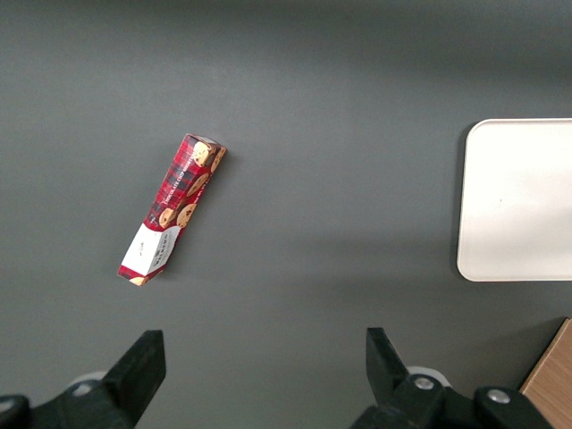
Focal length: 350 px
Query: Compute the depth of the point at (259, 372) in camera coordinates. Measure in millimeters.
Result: 595 millimeters
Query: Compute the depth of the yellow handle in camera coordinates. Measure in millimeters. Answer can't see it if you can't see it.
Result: can't see it
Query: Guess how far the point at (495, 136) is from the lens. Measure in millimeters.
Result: 525 millimeters
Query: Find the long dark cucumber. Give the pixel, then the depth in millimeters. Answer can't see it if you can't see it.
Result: can't see it
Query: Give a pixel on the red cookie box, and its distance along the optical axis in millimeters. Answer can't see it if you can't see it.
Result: (172, 208), 469 millimeters
